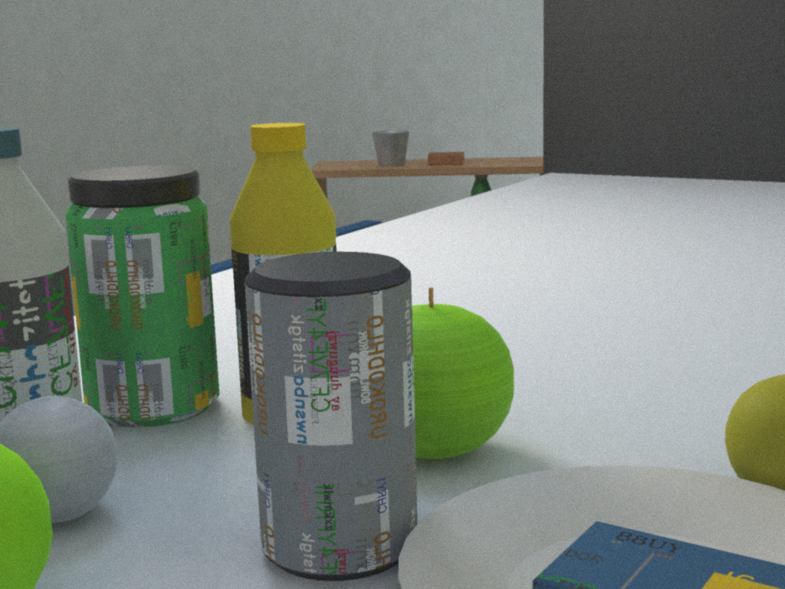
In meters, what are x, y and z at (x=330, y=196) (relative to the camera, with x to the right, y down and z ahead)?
(-0.275, -0.431, 4.761)

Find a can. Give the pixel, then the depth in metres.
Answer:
[333, 411], 0.409 metres

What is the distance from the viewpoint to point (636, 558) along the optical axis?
0.263 metres

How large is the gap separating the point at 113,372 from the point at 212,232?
384.5cm

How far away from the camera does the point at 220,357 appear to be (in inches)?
29.11

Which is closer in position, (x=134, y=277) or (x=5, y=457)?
(x=5, y=457)

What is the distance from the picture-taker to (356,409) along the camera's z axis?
16.15 inches

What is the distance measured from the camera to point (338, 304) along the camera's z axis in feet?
1.311

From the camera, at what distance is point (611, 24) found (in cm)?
157.4

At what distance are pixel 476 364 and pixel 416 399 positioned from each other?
33 mm

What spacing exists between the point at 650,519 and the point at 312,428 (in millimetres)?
155

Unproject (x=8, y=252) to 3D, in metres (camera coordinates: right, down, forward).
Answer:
(-0.181, -0.020, 0.510)

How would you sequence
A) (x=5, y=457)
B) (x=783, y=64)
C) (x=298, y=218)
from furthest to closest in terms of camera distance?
(x=783, y=64) > (x=298, y=218) > (x=5, y=457)

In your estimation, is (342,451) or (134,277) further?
(134,277)

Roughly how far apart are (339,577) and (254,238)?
21.5 centimetres

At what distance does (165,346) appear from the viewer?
597 millimetres

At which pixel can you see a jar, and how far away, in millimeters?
(142, 294), 586 millimeters

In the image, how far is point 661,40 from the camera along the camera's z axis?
1.541 m

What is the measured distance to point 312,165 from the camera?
4.670 m
